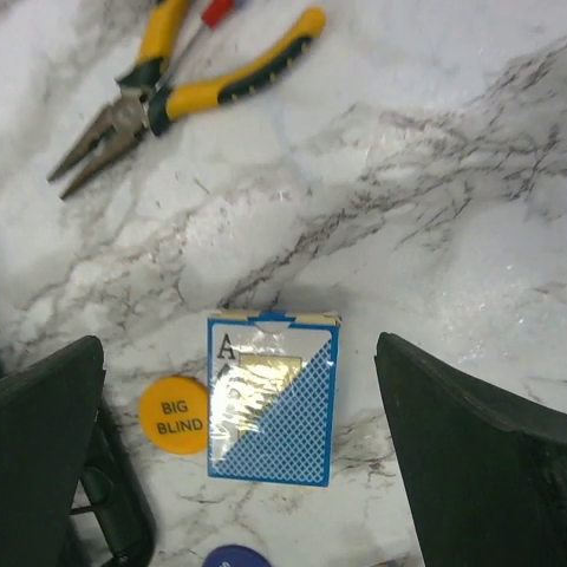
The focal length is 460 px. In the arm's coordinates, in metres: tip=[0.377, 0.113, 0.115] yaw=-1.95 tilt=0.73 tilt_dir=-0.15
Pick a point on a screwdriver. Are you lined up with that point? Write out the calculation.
Screwdriver: at (208, 20)
Where the gripper would land, going straight down: (285, 292)
Offset right in the image ~ -0.033 m
Offset up in the image ~ 0.132 m
Image right, in the arm's axes = (cos(yaw), sin(yaw)) = (cos(-1.95), sin(-1.95)) = (-0.370, -0.929)
Image up, in the arm's axes = (-sin(yaw), cos(yaw)) = (0.929, -0.370)
Move = offset right * image right + offset up * image up = -0.033 * (-0.370, -0.929) + 0.132 * (0.929, -0.370) = (0.135, -0.018) m
New position = tip + move = (0.377, 0.113) + (0.135, -0.018) = (0.512, 0.095) m
Distance to move = sqrt(0.135**2 + (-0.018)**2) = 0.136 m
Lined up (within 0.02 m)? 0.136 >= 0.02, so no
